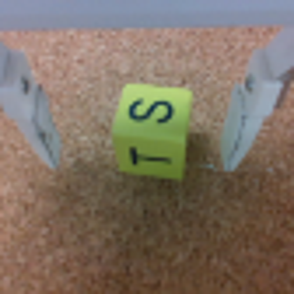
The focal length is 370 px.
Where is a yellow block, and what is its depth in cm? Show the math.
Pixel: (148, 131)
Edge pixels: (145, 172), (155, 88)
Size in pixels = √((155 - 145)² + (172 - 88)²) = 85 px
Real size ≈ 4.0 cm
Depth = focal length × real size / size in pixels = 370 × 4.0 / 85 = 17.4 cm
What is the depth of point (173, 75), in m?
0.227
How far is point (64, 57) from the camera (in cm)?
24.2
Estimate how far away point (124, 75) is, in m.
0.228
